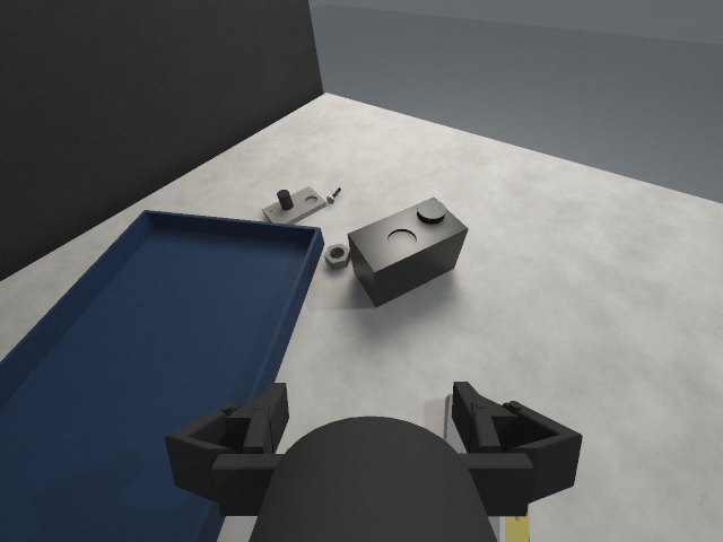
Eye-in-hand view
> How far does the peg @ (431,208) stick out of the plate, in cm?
1
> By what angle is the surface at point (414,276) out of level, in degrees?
90
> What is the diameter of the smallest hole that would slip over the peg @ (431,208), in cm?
3
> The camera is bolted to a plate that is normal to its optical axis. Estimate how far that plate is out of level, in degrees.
36
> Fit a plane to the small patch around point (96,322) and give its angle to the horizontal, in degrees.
0
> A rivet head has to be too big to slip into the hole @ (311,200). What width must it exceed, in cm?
2
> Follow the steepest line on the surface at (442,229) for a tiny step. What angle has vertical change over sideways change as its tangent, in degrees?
1
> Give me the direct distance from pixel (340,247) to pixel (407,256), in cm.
12
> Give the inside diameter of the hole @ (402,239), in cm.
3
